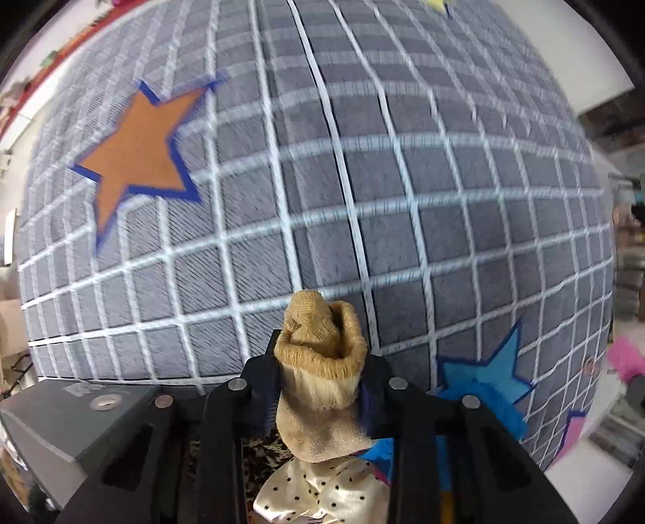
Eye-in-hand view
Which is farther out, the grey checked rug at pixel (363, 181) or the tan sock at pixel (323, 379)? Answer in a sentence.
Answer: Of the grey checked rug at pixel (363, 181) and the tan sock at pixel (323, 379), the more distant from the viewpoint is the grey checked rug.
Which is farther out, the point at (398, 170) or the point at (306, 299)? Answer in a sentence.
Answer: Of the point at (398, 170) and the point at (306, 299), the more distant from the viewpoint is the point at (398, 170).
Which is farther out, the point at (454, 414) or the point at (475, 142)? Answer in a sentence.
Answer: Of the point at (454, 414) and the point at (475, 142), the more distant from the viewpoint is the point at (475, 142).
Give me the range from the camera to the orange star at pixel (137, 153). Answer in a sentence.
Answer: The distance between the lens and the orange star at pixel (137, 153) is 0.118 metres.
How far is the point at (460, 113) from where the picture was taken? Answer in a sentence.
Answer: Along the camera's viewing axis, the point at (460, 113) is 0.123 metres out.
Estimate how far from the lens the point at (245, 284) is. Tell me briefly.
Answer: The scene depth at the point at (245, 284) is 0.125 metres.
